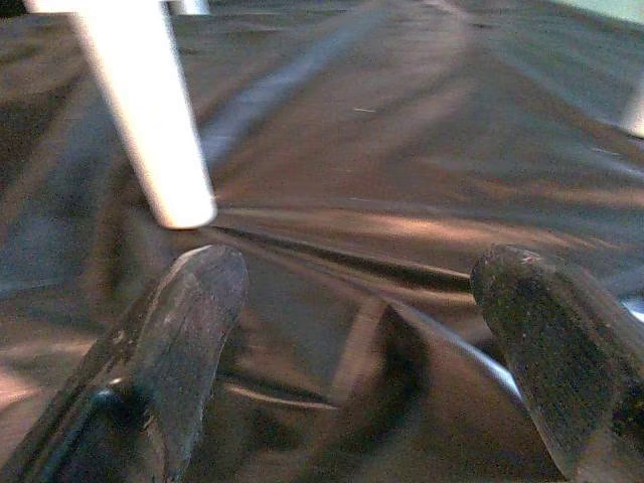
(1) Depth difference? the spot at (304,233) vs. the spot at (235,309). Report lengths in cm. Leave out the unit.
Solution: 11.8
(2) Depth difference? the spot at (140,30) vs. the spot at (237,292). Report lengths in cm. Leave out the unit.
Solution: 8.1
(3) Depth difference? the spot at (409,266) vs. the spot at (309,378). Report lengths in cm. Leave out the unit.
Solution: 3.7
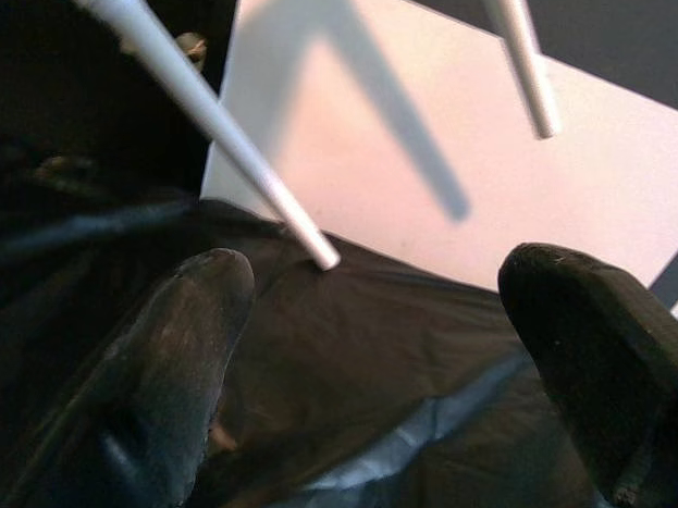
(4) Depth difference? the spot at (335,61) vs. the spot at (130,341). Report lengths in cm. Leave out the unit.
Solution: 58.2
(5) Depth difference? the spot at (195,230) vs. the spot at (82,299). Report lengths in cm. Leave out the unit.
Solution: 19.6
